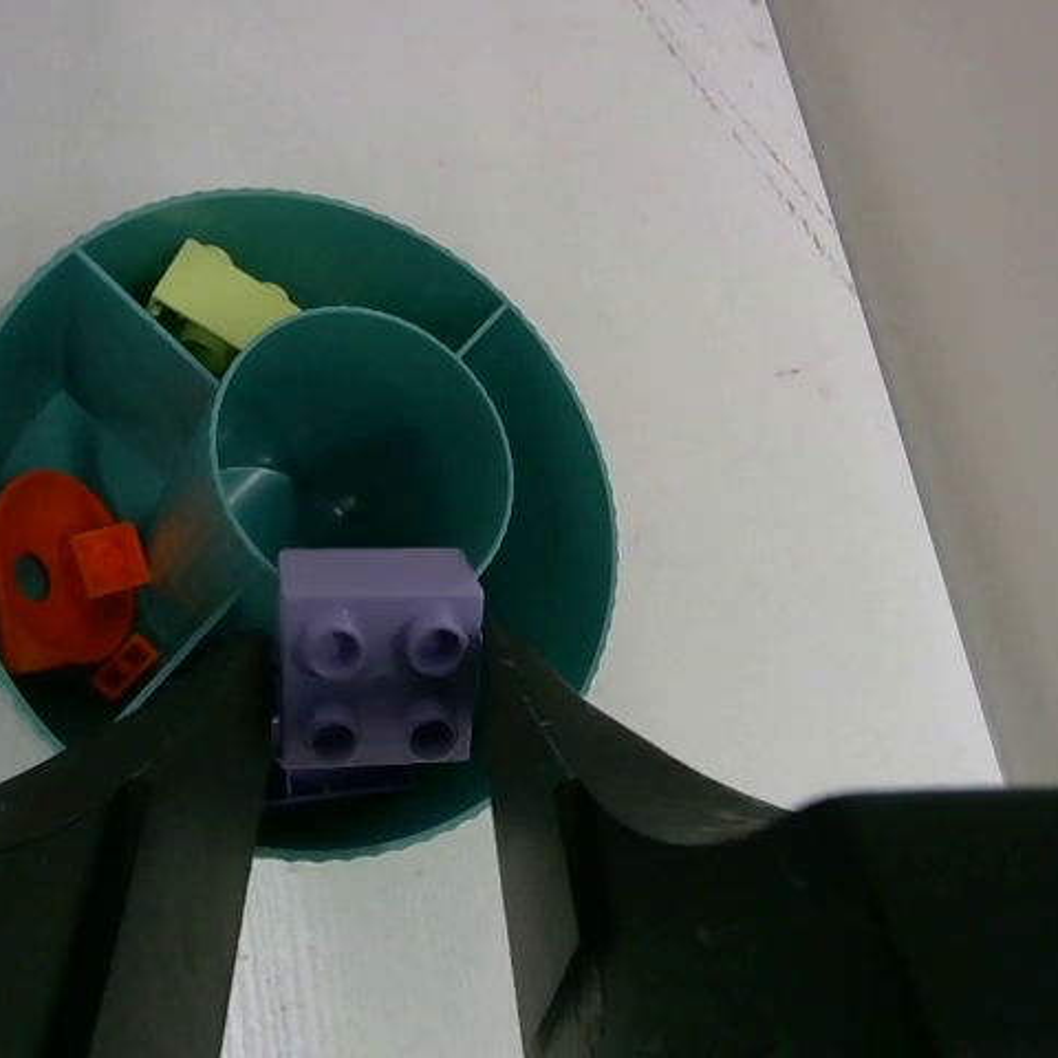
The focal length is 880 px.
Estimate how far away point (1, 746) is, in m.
0.23
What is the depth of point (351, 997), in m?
0.25
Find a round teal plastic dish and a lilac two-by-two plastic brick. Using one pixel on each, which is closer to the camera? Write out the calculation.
Round teal plastic dish: at (82, 386), depth ≈ 22.7 cm
Lilac two-by-two plastic brick: at (382, 627), depth ≈ 13.4 cm
Depths: 13.4 < 22.7
Closer: lilac two-by-two plastic brick
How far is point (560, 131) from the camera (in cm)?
38.3
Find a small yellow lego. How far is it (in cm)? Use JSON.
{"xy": [223, 307], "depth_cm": 20.3}
